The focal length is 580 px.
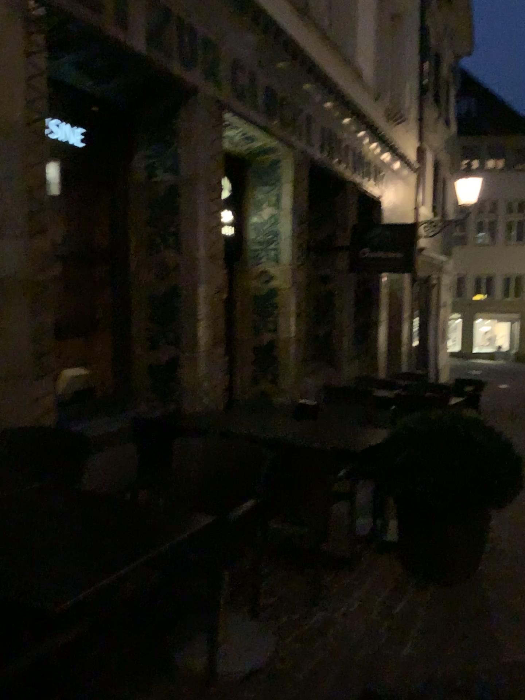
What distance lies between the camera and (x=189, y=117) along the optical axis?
4152 mm

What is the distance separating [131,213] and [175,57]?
3.62 feet

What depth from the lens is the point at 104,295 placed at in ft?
14.8

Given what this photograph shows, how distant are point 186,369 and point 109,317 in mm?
781

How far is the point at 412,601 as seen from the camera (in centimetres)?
291

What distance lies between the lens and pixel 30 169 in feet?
9.25

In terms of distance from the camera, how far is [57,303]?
4.46 m

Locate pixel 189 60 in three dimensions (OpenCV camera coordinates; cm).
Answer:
(-52, -201, 416)

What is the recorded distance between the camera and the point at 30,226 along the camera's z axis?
2873 mm

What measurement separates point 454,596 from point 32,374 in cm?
243

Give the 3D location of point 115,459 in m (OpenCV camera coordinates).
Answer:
(-0.98, 0.78, 3.88)

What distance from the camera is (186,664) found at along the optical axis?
218 cm

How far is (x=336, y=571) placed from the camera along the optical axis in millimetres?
3189

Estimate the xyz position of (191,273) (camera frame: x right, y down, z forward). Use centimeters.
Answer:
(-50, -50, 420)

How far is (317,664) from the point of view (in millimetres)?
2336
